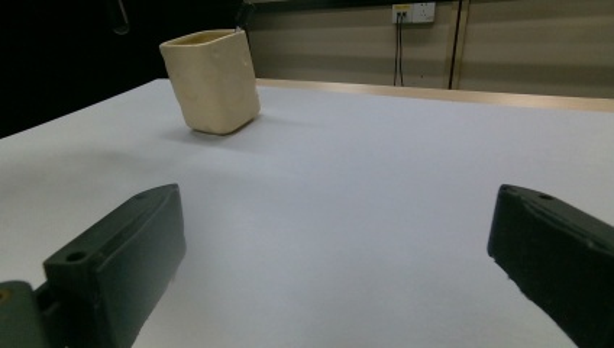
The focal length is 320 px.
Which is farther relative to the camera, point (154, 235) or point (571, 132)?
point (571, 132)

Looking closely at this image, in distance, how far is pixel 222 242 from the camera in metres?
0.23

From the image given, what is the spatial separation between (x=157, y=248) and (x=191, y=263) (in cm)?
15.8

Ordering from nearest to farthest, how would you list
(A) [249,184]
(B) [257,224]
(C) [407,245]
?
(C) [407,245]
(B) [257,224]
(A) [249,184]

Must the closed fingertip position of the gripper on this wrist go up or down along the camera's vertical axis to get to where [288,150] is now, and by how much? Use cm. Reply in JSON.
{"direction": "up", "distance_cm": 3.2}

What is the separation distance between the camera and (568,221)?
0.07m

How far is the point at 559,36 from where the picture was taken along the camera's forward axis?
3.828 ft

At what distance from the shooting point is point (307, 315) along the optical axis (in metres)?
0.17

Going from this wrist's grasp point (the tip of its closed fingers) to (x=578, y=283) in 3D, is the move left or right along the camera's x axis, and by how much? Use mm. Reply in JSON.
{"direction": "right", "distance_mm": 46}

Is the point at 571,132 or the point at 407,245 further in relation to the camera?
the point at 571,132

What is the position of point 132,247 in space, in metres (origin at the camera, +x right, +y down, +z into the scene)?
(-0.036, 0.015, 0.065)

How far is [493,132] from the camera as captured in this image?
0.32 meters

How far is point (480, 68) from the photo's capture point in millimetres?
1339

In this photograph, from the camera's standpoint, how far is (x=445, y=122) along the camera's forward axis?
34.8 centimetres

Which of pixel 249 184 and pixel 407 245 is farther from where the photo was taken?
pixel 249 184

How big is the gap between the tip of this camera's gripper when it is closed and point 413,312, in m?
0.10

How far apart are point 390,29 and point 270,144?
4.178 ft

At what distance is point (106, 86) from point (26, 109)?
184 millimetres

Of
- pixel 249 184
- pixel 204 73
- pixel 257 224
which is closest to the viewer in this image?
pixel 257 224

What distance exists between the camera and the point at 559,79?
1.23 meters

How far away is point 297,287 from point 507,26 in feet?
4.75

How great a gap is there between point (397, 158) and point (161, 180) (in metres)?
0.23

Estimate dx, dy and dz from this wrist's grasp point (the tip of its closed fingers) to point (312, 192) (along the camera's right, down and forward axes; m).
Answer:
(-0.004, 0.009, 0.158)

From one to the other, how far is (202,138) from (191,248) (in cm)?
19.2

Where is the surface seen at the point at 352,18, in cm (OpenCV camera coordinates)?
(21.2, -71.3, 144.0)

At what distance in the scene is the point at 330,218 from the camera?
0.786 feet

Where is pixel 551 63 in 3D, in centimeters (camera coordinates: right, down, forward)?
(95.5, -43.1, 122.0)
